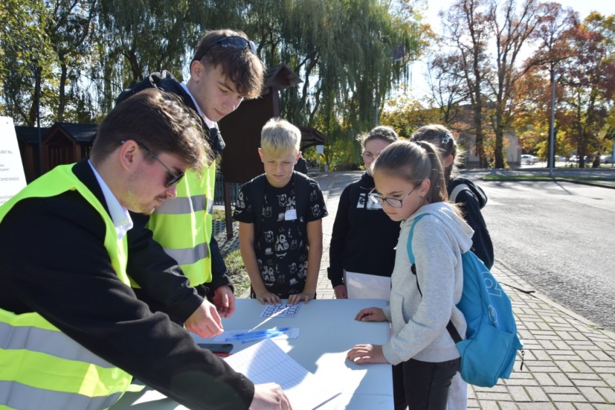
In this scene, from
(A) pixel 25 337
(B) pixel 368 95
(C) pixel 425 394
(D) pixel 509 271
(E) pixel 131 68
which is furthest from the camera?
(B) pixel 368 95

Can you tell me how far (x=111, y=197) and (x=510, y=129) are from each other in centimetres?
3301

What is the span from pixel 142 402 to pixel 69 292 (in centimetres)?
59

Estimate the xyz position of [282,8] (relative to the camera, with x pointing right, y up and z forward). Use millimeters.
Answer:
(-822, 6573, 13867)

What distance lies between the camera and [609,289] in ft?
16.8

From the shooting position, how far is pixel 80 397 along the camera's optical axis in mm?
958

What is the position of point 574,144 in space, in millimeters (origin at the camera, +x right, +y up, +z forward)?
(20261, 4574, 31469)

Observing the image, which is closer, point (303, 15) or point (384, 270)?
point (384, 270)

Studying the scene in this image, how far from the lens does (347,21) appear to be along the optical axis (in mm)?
16453

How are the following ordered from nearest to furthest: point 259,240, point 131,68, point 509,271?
point 259,240, point 509,271, point 131,68

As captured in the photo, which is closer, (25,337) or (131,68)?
(25,337)

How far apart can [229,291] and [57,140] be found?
1463cm

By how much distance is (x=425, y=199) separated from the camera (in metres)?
1.77

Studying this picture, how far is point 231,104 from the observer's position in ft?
6.26

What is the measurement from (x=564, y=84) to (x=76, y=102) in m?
30.1

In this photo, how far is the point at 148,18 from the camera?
1232 centimetres

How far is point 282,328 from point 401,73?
19.0m

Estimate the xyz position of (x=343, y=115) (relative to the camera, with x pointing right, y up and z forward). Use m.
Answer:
(1.54, 3.80, 17.55)

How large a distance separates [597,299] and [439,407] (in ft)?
13.8

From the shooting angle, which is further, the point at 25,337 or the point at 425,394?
the point at 425,394

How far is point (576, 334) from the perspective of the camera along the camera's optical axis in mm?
3760

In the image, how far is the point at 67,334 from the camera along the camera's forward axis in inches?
35.3

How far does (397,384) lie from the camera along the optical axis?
2.00m
